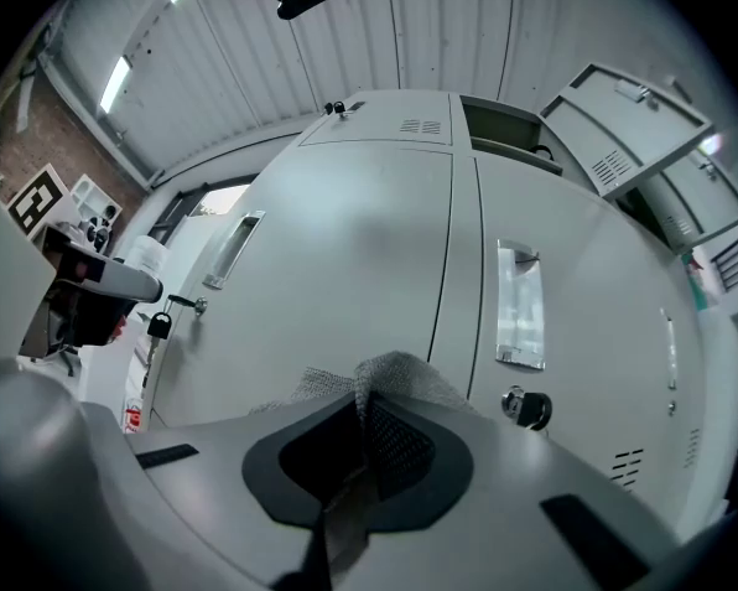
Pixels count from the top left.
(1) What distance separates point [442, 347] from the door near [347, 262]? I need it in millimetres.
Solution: 99 millimetres.
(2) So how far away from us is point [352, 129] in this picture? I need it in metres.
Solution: 0.275 metres.
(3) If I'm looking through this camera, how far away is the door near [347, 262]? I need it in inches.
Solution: 6.1 inches.
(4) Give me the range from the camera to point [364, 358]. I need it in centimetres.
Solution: 12.1 centimetres.
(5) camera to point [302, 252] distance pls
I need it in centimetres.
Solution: 16.6 centimetres.
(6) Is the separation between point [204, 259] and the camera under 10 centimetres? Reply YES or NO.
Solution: NO.
